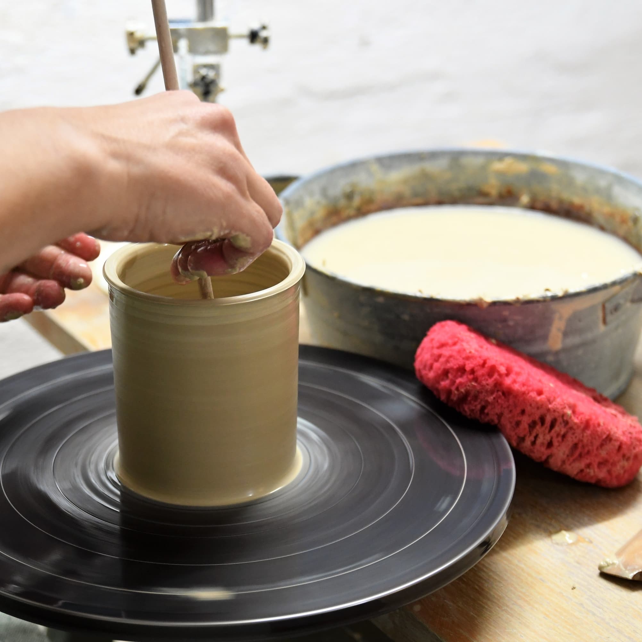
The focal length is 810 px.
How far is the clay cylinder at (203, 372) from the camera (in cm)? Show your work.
Opposite edges: (173, 245), (173, 504)
Physical size ≈ 21.4 cm
Apparent size = 504 - 245 = 259 px
Distance from the camera = focal length · physical size / apparent size = 810 · 21.4 / 259 = 66.9 cm
